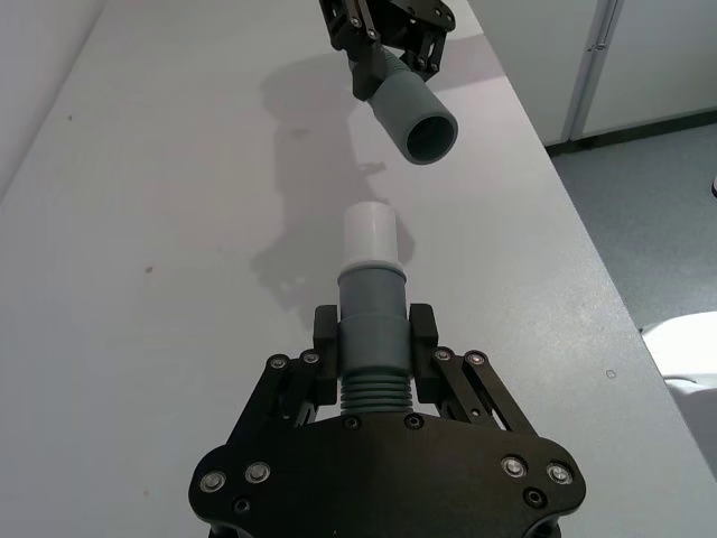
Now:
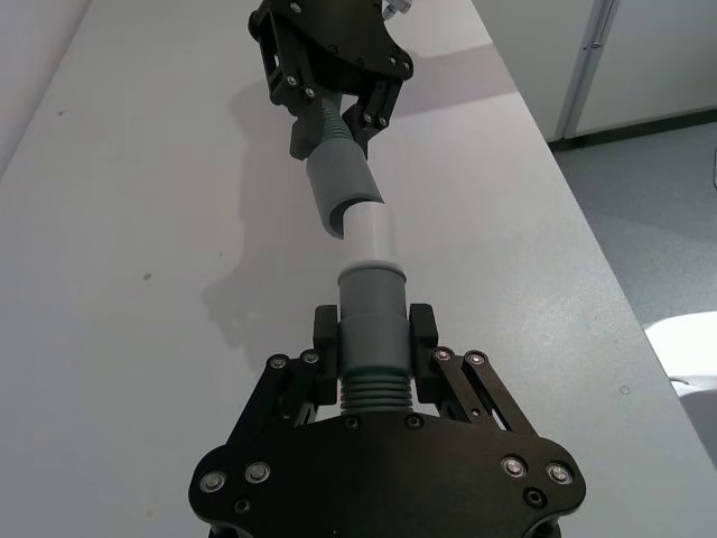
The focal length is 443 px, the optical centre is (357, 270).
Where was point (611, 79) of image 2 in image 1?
[616, 80]
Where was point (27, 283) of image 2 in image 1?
[38, 281]
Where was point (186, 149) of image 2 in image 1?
[193, 151]
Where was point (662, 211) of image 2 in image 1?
[671, 211]
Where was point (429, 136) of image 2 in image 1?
hidden
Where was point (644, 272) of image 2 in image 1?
[654, 273]
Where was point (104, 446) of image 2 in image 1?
[112, 438]
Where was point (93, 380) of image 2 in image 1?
[102, 374]
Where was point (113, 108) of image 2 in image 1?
[122, 112]
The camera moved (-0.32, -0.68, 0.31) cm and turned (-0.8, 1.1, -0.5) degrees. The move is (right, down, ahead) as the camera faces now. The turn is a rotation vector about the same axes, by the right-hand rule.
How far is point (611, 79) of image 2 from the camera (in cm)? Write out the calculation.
Same point in image 1: (616, 80)
Lens distortion: small
Without the rotation = (616, 80) rotated by (0.8, -1.1, 0.5) degrees = (608, 77)
Disparity in x = 608 − 611 = -3 px, too small to triangulate
Depth by eye ≈ 112.7 cm
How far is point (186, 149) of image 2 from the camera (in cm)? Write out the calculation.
Same point in image 1: (193, 151)
Lens distortion: small
Without the rotation = (193, 151) rotated by (0.8, -1.1, 0.5) degrees = (184, 142)
Disparity in y = 142 − 149 = -7 px, too small to triangulate
Depth by eye ≈ 38.3 cm
